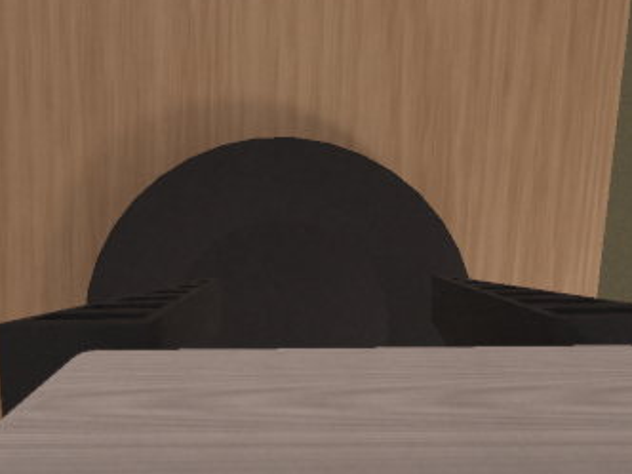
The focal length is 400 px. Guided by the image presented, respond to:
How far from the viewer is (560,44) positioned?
0.269m

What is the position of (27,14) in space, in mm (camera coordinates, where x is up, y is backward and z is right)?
(147, -240, -192)

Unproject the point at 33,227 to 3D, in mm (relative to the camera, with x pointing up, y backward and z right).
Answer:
(7, -266, -198)

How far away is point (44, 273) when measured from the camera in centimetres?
27.3

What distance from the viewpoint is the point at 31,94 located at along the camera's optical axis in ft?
0.819

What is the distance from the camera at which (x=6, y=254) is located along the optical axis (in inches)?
10.56

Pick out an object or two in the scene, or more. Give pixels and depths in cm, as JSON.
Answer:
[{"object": "plate", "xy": [288, 246], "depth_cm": 27.7}]

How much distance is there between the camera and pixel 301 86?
0.859 feet

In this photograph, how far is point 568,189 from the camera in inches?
11.33

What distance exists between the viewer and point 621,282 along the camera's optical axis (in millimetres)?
1344

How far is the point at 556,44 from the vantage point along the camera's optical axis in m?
0.269
